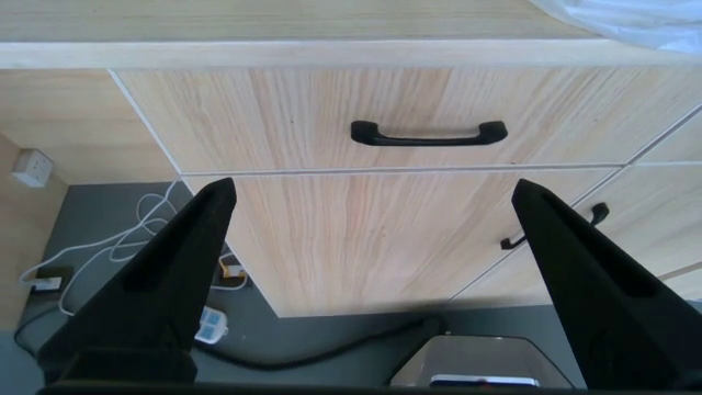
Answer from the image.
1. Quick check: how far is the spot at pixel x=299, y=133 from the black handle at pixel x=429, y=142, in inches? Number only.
4.0
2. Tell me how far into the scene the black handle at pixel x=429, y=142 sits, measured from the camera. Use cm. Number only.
28.4
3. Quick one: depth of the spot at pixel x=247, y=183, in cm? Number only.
34.4
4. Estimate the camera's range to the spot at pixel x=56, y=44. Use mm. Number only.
209
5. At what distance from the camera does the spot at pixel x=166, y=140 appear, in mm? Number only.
281
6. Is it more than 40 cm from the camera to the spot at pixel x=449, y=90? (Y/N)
N
